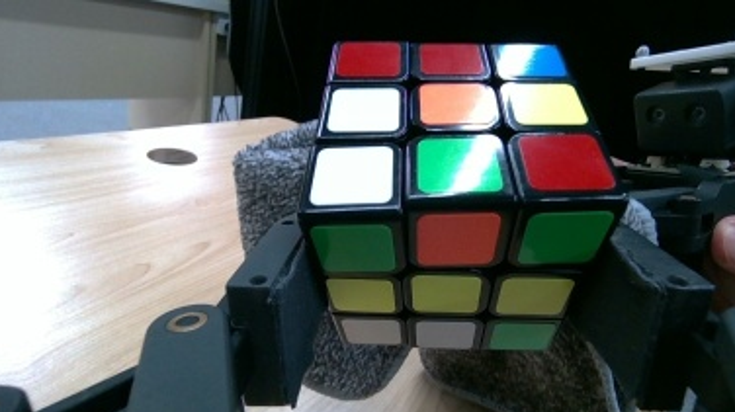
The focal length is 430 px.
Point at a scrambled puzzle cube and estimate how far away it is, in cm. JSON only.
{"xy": [454, 186], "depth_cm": 8.0}
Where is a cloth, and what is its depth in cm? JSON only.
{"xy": [272, 186], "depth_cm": 16.2}
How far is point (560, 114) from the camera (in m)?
0.09
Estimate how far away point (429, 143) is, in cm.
8.7
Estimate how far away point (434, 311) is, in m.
0.10
